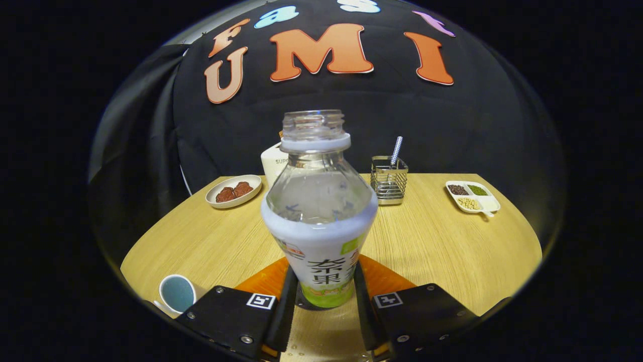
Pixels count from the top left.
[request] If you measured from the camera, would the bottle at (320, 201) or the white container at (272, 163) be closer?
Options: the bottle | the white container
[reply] the bottle
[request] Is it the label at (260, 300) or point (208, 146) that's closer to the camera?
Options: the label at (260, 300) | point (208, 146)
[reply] the label at (260, 300)
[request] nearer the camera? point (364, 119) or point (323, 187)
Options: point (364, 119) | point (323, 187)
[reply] point (323, 187)
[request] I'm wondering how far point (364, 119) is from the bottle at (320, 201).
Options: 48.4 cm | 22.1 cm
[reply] 48.4 cm
